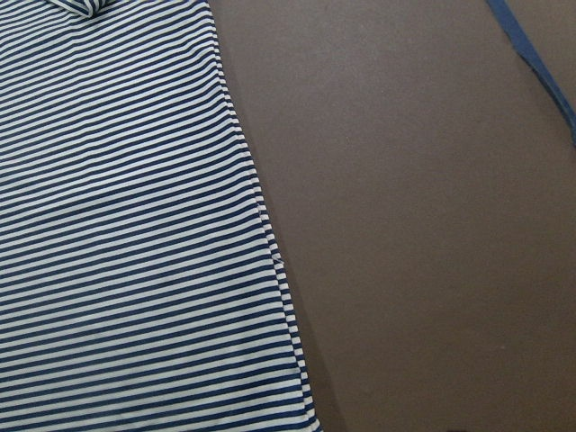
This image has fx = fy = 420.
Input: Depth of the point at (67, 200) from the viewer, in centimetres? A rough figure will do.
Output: It's 29 centimetres away.
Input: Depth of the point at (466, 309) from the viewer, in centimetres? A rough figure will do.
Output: It's 23 centimetres away.
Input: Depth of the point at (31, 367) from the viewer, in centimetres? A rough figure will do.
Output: It's 27 centimetres away.
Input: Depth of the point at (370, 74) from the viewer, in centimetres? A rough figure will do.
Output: It's 27 centimetres away.
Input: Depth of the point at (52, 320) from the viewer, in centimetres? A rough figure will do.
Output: It's 27 centimetres away.
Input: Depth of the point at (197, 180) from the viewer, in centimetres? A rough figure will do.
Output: It's 28 centimetres away.
